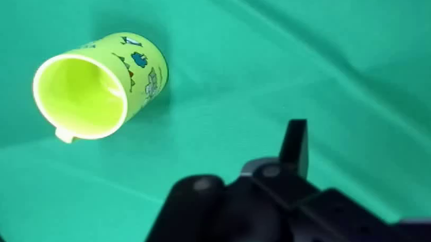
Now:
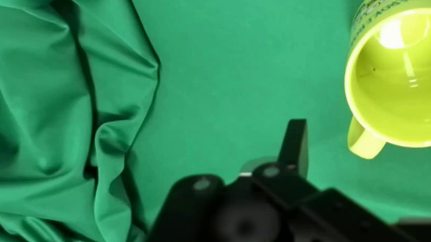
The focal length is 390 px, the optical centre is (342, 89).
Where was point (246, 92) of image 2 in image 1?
[15, 84]
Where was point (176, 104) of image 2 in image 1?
out of view
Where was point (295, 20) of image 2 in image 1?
[54, 42]
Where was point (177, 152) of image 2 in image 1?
out of view
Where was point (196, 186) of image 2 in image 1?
on the gripper
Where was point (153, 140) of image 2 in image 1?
out of view
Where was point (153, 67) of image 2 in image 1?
out of view
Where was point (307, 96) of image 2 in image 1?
hidden
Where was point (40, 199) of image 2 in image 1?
out of view
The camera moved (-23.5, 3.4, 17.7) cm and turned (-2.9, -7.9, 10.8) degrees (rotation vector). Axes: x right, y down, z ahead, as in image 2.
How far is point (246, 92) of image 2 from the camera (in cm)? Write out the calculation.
Match in image 1: (15, 84)
Lens distortion: small
With the camera's turn undone = (15, 84) rotated by (2.9, 7.9, -10.8) degrees = (100, 116)
Shift in x = 100 - 246 = -146 px
Pixels from centre = 100 - 342 = -242 px
Depth = (focal length · move right - pixels from centre · move ahead) / shift = (390 · (-23.5) - (-242) · 17.7) / (-146) = (-9165 - (-4283.4)) / (-146) = -4881.6 / (-146) = 33.4 cm
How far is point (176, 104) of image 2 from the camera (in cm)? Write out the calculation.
Match in image 1: out of view, so can't triangulate
Depth ≈ 34.5 cm
